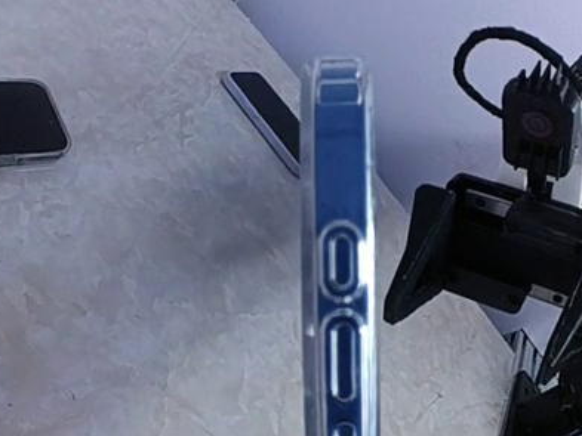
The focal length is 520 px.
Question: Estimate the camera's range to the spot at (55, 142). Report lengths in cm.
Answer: 33.7

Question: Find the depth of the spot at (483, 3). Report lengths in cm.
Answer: 66.4

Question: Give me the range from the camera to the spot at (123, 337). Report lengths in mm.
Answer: 300

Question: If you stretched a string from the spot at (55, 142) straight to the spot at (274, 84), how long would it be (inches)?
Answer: 15.0

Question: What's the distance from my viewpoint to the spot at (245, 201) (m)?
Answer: 0.472

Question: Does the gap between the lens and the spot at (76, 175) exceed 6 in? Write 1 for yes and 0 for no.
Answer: 1

